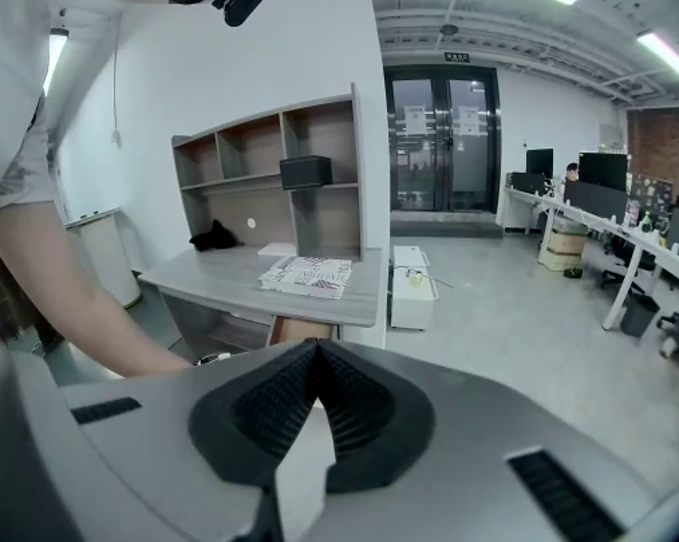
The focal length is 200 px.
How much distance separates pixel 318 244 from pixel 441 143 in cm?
326.6

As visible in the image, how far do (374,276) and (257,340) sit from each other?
82.9 centimetres

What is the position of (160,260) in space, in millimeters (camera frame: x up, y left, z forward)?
(40, 1472, 1305)

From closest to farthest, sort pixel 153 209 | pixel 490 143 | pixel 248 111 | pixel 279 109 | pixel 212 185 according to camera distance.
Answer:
1. pixel 279 109
2. pixel 248 111
3. pixel 212 185
4. pixel 153 209
5. pixel 490 143

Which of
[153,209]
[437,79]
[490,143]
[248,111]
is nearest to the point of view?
[248,111]

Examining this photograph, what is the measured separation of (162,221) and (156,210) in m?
0.103

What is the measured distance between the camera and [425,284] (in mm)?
1434

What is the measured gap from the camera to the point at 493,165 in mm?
2795

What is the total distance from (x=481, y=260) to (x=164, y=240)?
337.0 cm

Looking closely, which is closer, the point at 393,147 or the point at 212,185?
the point at 212,185

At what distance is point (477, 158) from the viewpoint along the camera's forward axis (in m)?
2.807

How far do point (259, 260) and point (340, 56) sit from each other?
889 millimetres

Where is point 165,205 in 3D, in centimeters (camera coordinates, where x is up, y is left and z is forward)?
(40.9, 116.9, 102.4)

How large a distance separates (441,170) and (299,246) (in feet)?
10.931

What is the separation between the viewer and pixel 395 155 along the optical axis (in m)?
3.033

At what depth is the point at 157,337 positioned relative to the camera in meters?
1.016

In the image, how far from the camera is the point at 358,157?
583 millimetres

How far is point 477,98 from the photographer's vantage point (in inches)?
90.27

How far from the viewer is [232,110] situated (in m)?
0.671

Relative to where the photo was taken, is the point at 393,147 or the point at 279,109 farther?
the point at 393,147

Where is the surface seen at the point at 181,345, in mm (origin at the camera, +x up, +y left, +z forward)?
(-492, 939, 1006)

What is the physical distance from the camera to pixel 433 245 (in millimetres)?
2830

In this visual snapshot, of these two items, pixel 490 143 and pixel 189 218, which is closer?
pixel 189 218
